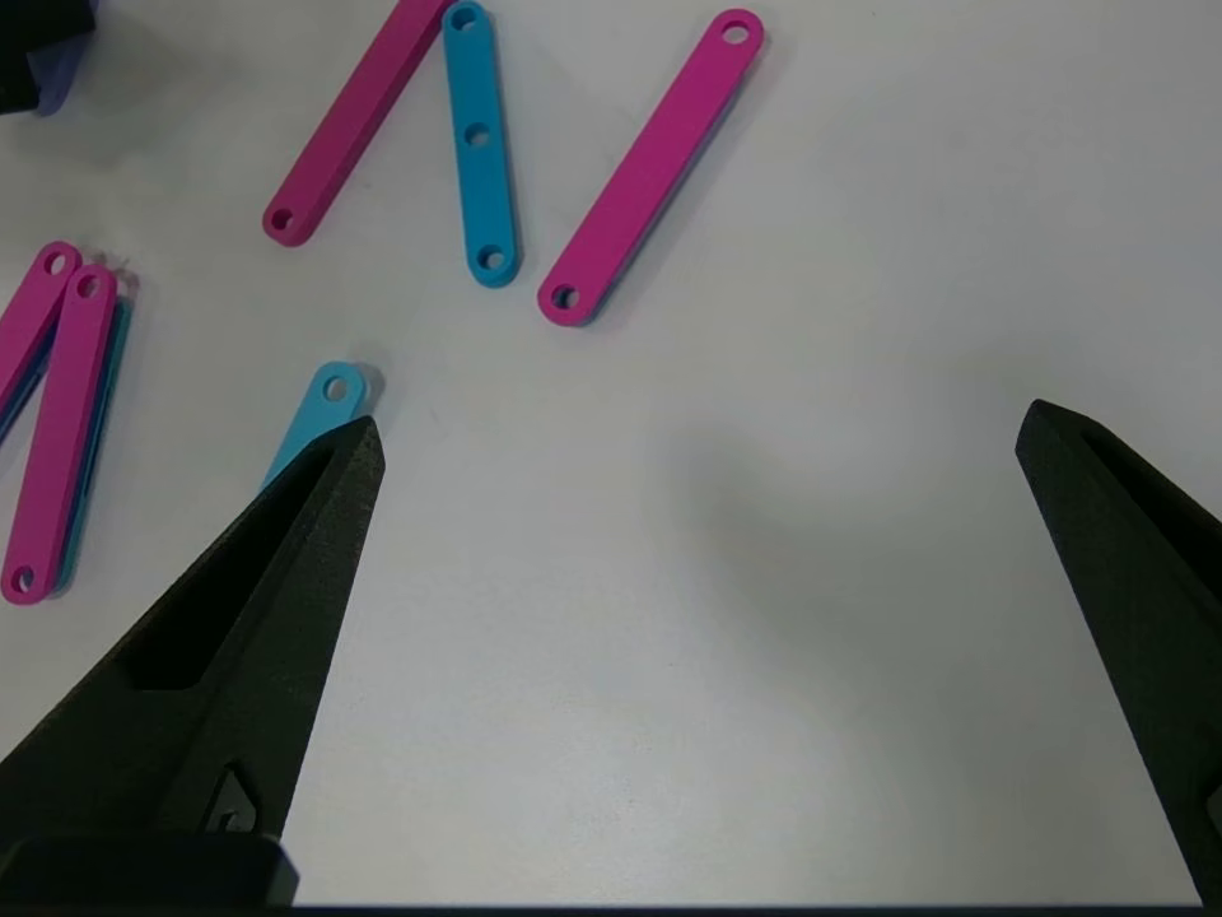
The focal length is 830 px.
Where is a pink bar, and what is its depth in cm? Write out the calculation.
Pixel: (40, 530)
Opposite edges: (23, 604), (99, 266)
Apparent span = √((99 - 23)² + (604 - 266)²) = 346 px
Actual span ≈ 12.8 cm
Distance = focal length × actual span / apparent span = 830 × 12.8 / 346 = 30.7 cm
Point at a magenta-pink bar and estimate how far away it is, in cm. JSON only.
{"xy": [0, 367], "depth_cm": 31.4}
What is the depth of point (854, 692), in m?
0.250
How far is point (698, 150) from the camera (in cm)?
28.9
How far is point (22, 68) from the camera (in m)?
0.307
